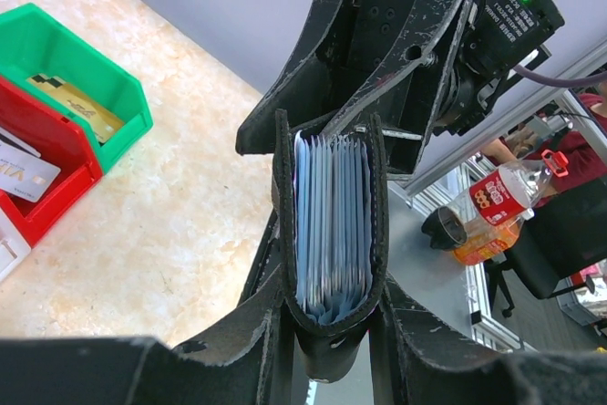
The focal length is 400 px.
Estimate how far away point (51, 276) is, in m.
0.404
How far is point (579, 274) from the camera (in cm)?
308.6
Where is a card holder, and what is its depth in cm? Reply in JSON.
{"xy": [330, 341], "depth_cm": 10.7}
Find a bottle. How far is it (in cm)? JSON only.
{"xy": [507, 192], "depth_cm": 79.6}
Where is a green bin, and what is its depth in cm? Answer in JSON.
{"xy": [18, 41], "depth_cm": 46.0}
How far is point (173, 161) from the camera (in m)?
0.582
